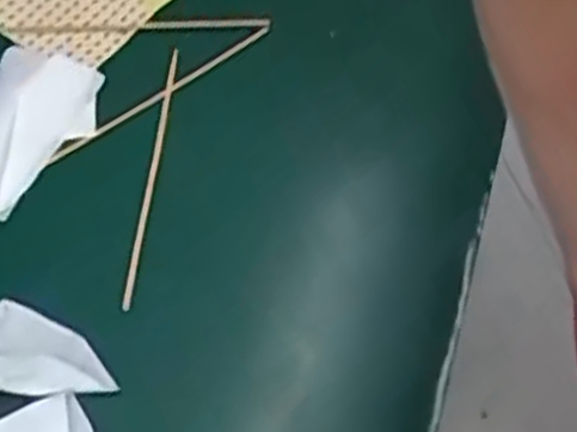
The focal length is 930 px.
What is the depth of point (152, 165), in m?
0.45
